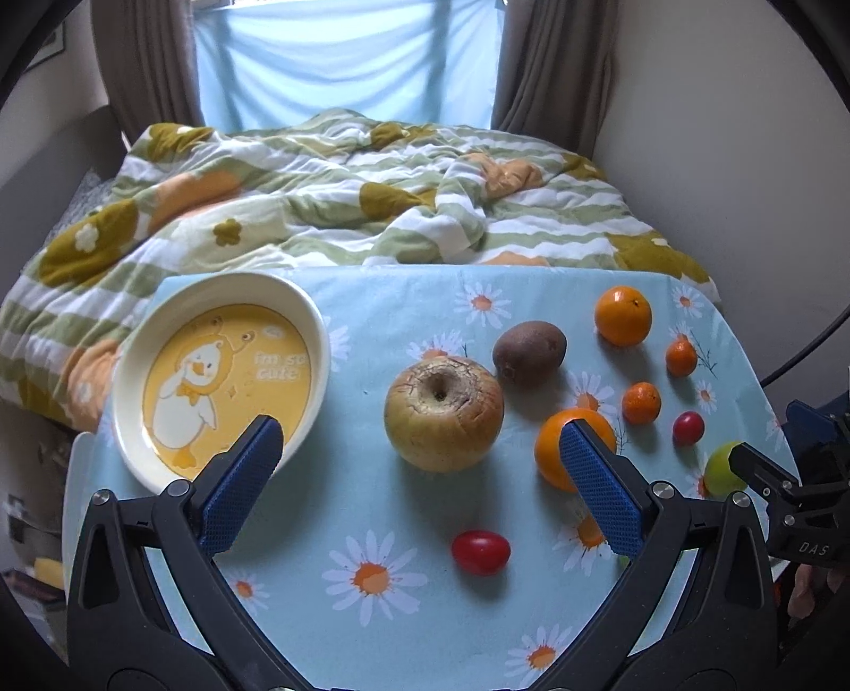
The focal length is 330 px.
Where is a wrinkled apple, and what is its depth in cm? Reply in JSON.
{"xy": [443, 414], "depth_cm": 16.9}
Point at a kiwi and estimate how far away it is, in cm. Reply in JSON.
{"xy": [528, 351], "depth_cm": 23.0}
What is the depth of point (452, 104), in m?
1.22
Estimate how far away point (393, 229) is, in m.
0.53
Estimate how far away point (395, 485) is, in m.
0.20
